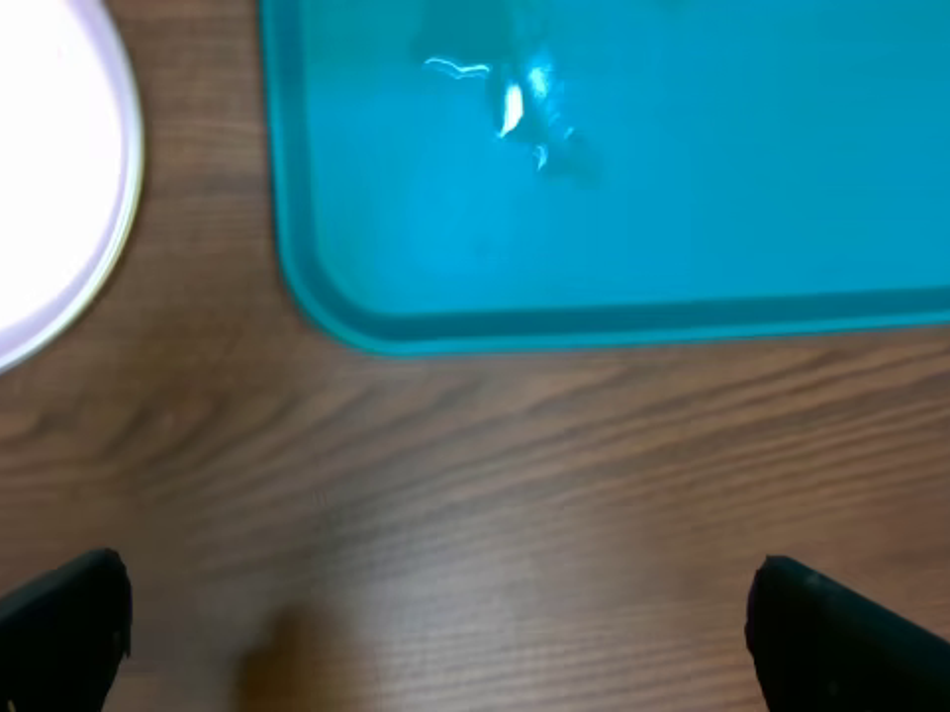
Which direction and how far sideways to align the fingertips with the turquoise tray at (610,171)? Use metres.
0.074 metres to the right or so.

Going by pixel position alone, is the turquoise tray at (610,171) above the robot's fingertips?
Yes.

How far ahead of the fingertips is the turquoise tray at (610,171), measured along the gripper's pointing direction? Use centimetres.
Close to 21.5 centimetres.

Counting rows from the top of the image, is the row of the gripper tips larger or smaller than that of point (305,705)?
The row number is smaller for the gripper tips.

